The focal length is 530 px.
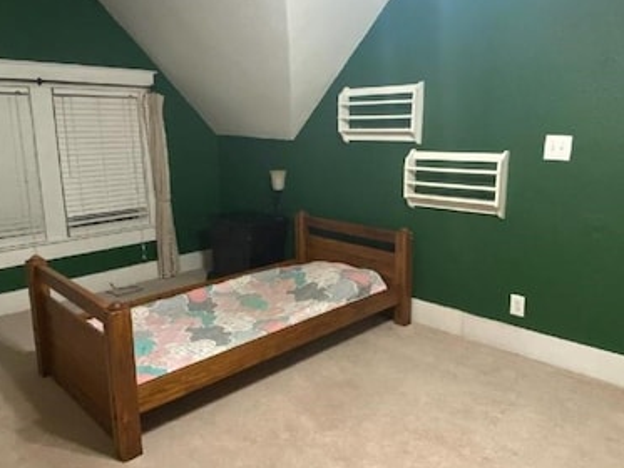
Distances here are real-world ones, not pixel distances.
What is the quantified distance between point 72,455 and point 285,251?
240cm

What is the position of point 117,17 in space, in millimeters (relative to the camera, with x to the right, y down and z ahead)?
(-1472, -1642, 3971)

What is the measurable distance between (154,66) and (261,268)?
77.0 inches

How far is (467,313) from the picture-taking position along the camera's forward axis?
3.20m

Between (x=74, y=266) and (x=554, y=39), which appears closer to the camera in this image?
(x=554, y=39)

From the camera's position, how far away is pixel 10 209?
3.72 meters

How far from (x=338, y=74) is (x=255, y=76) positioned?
578mm

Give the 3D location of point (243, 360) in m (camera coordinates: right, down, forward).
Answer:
(-0.32, 0.59, 2.48)

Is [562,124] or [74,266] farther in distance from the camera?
[74,266]

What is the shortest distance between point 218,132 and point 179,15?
134 centimetres

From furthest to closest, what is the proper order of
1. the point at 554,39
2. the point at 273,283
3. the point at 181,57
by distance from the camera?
the point at 181,57 → the point at 273,283 → the point at 554,39

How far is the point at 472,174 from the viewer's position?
9.88 ft

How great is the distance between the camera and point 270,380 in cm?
274

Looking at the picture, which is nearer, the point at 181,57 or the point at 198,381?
the point at 198,381

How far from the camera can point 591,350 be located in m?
2.72

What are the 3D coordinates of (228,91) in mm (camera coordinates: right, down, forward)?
(-637, -1087, 3987)

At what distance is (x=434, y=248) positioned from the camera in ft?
10.8

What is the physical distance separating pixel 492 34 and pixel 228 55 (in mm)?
1730

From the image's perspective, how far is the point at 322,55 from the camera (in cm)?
339

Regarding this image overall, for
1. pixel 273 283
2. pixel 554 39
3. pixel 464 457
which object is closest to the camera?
pixel 464 457

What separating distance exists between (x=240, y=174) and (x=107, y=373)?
281 cm

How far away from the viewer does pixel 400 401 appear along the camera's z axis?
2516 mm

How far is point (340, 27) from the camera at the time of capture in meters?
3.26
